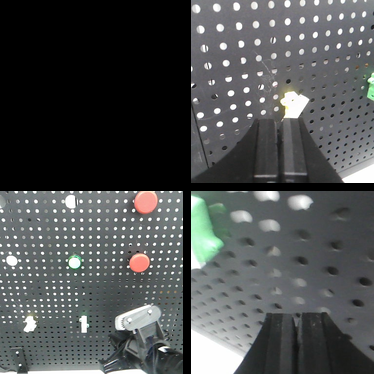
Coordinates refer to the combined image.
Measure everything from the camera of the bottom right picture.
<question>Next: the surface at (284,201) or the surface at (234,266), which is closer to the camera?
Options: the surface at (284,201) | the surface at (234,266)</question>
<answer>the surface at (284,201)</answer>
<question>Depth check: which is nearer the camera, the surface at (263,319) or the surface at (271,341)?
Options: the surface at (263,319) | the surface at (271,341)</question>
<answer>the surface at (271,341)</answer>
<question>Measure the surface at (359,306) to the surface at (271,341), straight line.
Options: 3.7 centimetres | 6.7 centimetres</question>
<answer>6.7 centimetres</answer>
